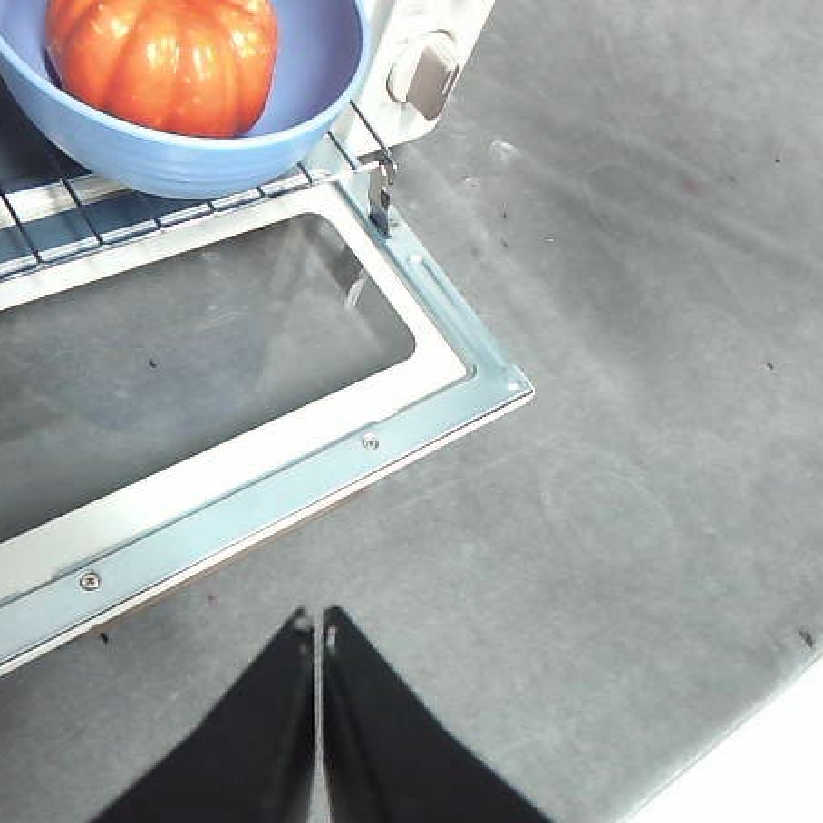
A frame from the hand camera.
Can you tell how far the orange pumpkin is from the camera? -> Looks like 29.4 centimeters.
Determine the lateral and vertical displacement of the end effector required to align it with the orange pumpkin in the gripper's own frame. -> 5.0 centimeters left and 9.1 centimeters up should do it.
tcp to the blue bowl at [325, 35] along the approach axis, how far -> That'd be 26.8 centimeters.
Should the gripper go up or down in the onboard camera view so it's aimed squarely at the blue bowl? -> Up, in the camera frame.
